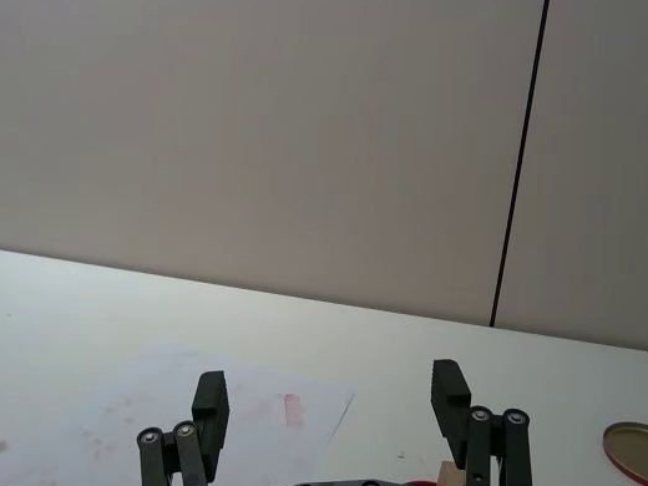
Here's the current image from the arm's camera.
Question: So how far away from us is the spot at pixel (5, 91) in this picture?
Answer: Roughly 62 centimetres.

Question: Need to know the nearer one: the spot at pixel (586, 172) or the spot at pixel (186, 462).
Answer: The spot at pixel (186, 462).

Question: What distance separates the spot at pixel (586, 140) from the camera?
Answer: Roughly 45 centimetres.

Question: Under 90 centimetres from the camera, the spot at pixel (585, 59)?
Answer: Yes.

